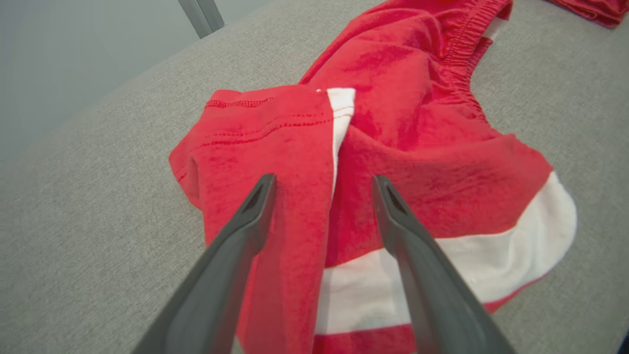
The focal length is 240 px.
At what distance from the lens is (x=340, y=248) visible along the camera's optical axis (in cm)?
11.5

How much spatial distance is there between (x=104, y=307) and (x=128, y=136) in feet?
0.469

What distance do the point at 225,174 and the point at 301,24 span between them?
0.758 ft

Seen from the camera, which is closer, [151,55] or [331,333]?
[331,333]

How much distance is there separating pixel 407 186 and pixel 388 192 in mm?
17

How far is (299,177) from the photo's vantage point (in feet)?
0.325

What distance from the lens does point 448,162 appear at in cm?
9.7

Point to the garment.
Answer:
(417, 148)

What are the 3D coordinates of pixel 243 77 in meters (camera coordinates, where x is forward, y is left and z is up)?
(0.232, 0.069, 0.089)

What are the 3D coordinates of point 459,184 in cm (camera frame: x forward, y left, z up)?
(10.1, -6.2, -0.7)

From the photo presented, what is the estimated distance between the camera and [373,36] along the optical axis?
0.152 metres

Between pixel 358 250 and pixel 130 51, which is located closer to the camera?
pixel 358 250

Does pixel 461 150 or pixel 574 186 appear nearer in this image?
pixel 461 150

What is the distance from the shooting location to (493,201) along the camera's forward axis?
0.333 ft

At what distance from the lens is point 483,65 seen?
200mm

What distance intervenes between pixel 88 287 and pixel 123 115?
6.61 inches

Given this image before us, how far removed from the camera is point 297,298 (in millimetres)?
93

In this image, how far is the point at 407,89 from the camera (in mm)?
128
